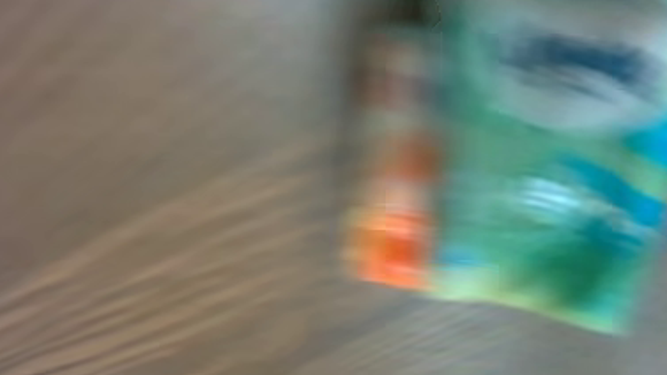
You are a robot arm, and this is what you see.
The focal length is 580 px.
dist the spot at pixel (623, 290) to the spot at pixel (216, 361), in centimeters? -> 15.4 centimeters
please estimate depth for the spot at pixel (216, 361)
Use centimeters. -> 22.8 centimeters
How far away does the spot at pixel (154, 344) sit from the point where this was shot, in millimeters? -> 228 millimeters
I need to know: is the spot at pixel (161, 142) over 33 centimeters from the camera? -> No
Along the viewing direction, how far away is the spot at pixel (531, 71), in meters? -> 0.158 meters
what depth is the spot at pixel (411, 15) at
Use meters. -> 0.158 meters
